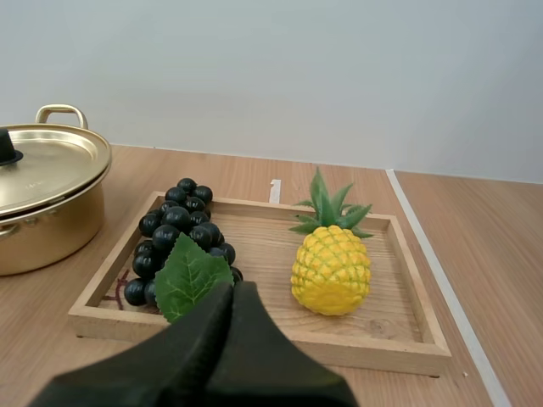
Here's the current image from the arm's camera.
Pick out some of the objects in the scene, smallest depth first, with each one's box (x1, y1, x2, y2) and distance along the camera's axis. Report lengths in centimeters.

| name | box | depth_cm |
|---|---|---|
| yellow toy pineapple | [290, 169, 372, 315] | 22.3 |
| wooden tray | [70, 192, 451, 376] | 25.2 |
| gold metal pot | [0, 105, 111, 276] | 27.5 |

